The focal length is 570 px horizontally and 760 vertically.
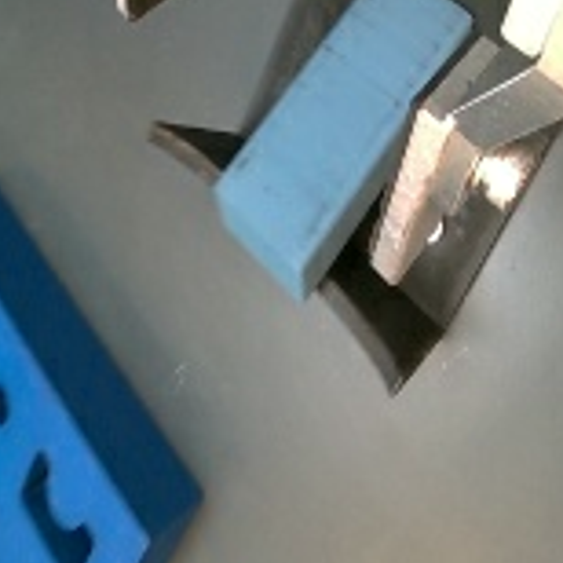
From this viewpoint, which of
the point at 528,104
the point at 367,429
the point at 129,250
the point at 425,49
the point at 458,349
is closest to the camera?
the point at 528,104

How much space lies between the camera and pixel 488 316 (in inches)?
9.81

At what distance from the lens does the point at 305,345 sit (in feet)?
0.940

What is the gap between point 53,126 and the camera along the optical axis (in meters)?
0.349

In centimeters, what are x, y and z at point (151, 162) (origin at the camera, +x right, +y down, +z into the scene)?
(-7.4, -5.1, 31.8)

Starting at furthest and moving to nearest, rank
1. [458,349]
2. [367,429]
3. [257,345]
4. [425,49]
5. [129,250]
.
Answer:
[129,250]
[257,345]
[367,429]
[458,349]
[425,49]

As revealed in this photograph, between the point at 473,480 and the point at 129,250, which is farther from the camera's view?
the point at 129,250

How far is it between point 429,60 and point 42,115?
254mm

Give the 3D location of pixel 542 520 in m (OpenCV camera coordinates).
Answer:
(0.104, 0.072, 0.248)

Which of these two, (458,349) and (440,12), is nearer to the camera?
(440,12)

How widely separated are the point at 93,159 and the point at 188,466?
14.7 centimetres

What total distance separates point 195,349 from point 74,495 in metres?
0.084

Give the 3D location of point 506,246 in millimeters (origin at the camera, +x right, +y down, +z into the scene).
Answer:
(91, -11, 244)

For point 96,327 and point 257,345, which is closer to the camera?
point 257,345

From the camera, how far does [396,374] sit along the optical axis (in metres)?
0.191

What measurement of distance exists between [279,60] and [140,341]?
146mm

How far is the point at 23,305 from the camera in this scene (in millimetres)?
322

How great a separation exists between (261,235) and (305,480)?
13.1 centimetres

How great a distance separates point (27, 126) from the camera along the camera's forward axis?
359 millimetres

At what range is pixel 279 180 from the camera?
0.653 feet

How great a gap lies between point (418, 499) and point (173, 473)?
0.128m

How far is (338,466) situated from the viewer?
28.4cm

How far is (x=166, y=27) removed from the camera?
1.003ft
